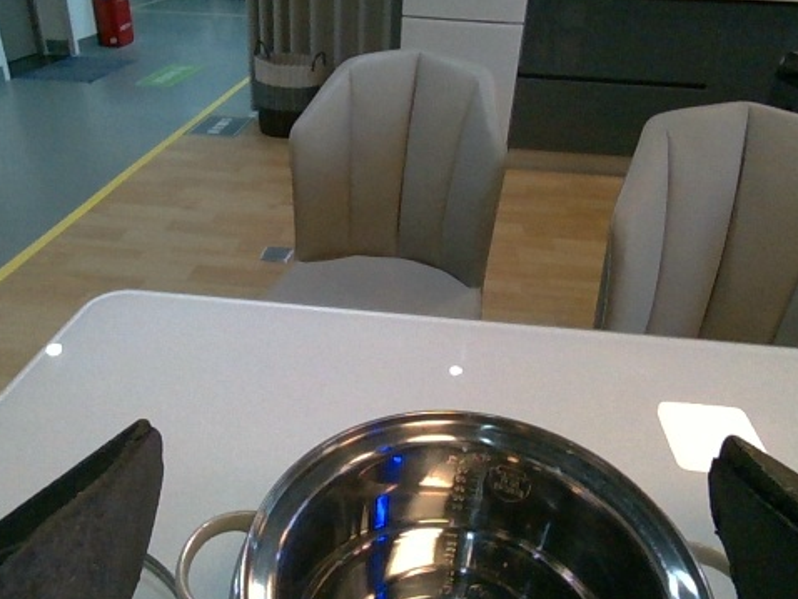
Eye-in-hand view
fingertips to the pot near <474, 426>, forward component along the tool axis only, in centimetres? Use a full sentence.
The along-axis distance from the fingertips to the pot near <474, 426> works out to 25.6 centimetres.
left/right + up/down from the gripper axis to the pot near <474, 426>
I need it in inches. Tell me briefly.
Go 2.3 inches right and 8.2 inches down.
